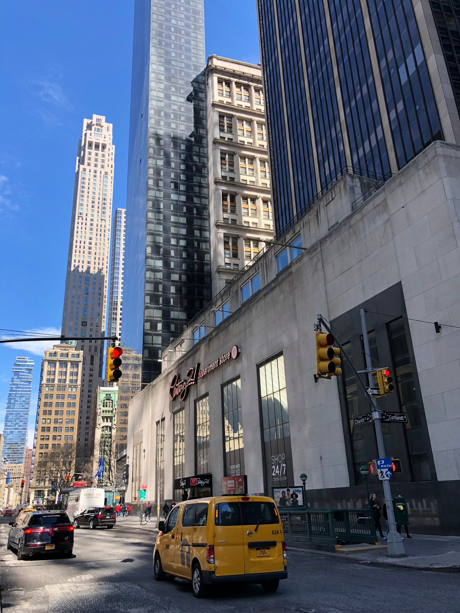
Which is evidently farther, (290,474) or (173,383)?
(173,383)

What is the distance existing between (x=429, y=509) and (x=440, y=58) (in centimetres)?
5254

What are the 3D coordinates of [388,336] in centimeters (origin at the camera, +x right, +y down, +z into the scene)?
(811, 156, 2450)

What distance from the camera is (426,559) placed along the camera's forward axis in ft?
45.6

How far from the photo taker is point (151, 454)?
6266 centimetres

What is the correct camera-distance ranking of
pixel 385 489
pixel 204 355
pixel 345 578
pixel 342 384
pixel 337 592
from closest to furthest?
pixel 337 592, pixel 345 578, pixel 385 489, pixel 342 384, pixel 204 355

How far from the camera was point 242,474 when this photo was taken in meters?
38.4

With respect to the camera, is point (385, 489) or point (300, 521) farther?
point (300, 521)

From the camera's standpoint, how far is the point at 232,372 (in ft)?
137

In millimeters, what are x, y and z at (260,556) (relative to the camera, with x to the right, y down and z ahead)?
(625, 5200, 9938)

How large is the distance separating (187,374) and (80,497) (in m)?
16.4

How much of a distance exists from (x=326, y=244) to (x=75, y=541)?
2292 cm

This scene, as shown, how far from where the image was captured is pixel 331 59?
76000 mm

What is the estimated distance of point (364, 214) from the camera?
88.9ft

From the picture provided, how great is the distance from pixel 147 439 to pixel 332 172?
4796 cm

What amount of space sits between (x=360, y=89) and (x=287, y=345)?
5077 cm

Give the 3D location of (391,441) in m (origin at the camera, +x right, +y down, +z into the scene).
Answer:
(8.03, 6.75, 23.81)

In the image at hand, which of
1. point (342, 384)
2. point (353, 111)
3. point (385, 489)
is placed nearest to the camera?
point (385, 489)

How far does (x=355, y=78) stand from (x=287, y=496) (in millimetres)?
64235

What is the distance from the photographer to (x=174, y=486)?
52438 mm

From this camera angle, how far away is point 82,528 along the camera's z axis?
43500mm

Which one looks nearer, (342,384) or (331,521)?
(331,521)

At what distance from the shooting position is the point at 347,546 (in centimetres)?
1762
